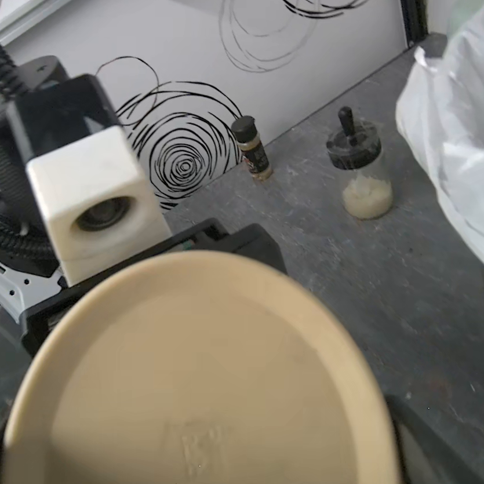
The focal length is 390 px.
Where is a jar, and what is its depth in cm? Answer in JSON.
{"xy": [355, 146], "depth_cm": 46.8}
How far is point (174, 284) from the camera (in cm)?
8.5
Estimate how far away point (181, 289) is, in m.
0.084
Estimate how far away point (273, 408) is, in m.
0.077
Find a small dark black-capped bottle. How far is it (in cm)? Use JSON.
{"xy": [242, 127], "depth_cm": 63.7}
